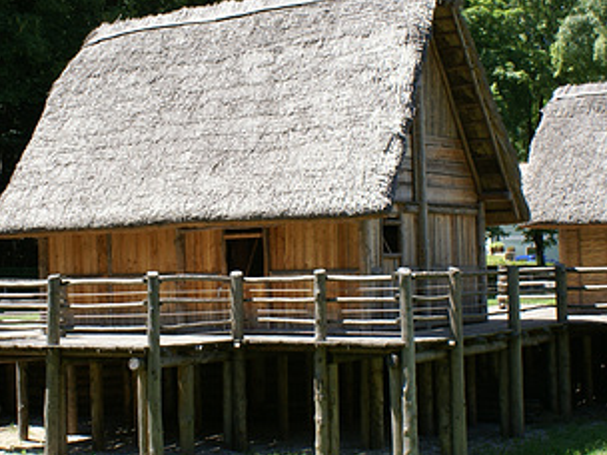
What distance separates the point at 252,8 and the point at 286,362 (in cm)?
717

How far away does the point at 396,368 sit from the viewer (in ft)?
54.5

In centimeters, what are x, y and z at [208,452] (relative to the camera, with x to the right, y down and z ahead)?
(-152, 359, 1854)

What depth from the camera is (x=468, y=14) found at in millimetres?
42052

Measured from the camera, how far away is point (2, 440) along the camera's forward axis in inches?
789

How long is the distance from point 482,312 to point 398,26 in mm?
5934

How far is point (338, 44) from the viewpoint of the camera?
2069 cm

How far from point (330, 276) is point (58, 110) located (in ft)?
27.5

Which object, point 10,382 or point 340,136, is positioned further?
point 10,382

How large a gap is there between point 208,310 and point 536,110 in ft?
97.7

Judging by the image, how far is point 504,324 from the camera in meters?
21.4

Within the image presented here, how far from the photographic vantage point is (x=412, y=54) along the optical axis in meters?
19.6

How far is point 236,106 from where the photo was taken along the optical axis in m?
20.7

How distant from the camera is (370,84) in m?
19.6

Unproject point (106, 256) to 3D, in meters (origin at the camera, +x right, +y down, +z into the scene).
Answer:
(-3.67, 0.54, 21.38)

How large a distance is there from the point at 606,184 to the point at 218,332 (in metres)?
9.58

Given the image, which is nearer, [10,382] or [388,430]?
[388,430]

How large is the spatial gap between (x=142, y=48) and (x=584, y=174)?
9.75 metres

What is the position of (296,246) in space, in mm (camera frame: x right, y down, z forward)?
(-124, 320, 19687)

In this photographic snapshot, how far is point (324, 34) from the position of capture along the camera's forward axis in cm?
2105

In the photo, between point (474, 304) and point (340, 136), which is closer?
point (340, 136)
